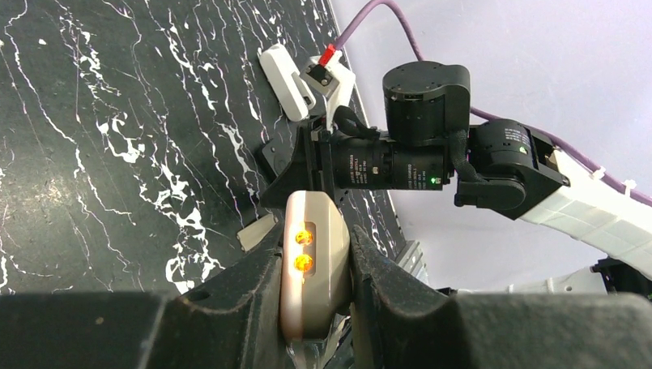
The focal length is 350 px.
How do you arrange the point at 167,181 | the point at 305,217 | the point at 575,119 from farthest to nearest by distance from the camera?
the point at 575,119
the point at 167,181
the point at 305,217

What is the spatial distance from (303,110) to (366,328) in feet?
1.494

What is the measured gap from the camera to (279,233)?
126 millimetres

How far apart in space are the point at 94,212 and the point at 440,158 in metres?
0.293

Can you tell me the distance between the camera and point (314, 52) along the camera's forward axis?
63.1 centimetres

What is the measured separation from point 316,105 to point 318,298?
500 millimetres

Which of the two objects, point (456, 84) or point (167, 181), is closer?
point (456, 84)

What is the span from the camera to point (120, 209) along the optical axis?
28.8 centimetres

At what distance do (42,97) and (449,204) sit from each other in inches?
28.90

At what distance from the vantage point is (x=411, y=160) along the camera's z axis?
328mm

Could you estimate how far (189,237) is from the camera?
337 millimetres

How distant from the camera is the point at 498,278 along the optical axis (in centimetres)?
77.9

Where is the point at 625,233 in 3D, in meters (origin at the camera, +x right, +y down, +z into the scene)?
(0.274, 0.045, 0.316)

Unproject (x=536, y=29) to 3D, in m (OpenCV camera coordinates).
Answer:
(0.378, -0.277, 0.624)

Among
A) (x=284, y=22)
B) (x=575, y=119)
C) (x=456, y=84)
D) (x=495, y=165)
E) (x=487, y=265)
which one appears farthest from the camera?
(x=487, y=265)

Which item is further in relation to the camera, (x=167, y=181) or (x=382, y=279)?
(x=167, y=181)

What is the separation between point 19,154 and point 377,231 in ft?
1.847

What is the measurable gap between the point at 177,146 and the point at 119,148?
0.191 feet

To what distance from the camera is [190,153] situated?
35.9 centimetres

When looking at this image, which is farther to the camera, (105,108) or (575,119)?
(575,119)

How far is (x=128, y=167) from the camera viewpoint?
301 millimetres

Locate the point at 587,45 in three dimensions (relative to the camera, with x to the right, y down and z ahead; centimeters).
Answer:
(44.7, -23.7, 59.4)

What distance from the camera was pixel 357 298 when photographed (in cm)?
9.7
